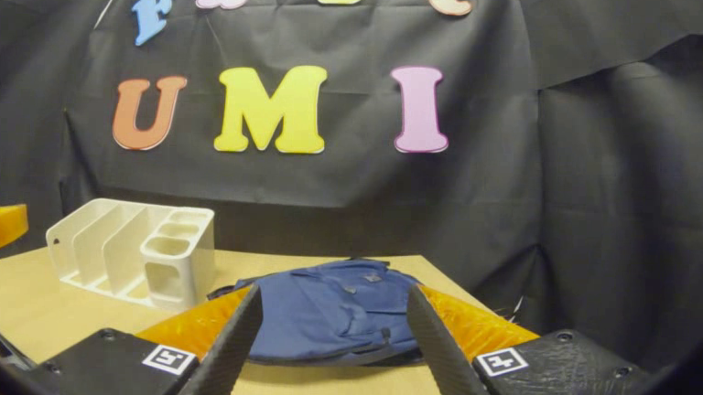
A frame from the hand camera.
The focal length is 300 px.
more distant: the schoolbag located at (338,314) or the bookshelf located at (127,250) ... the bookshelf
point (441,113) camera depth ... 842 millimeters
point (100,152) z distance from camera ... 820 millimeters
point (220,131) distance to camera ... 870 millimeters
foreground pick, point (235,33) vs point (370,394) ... point (370,394)
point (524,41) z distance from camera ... 772 millimeters
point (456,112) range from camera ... 846 millimeters
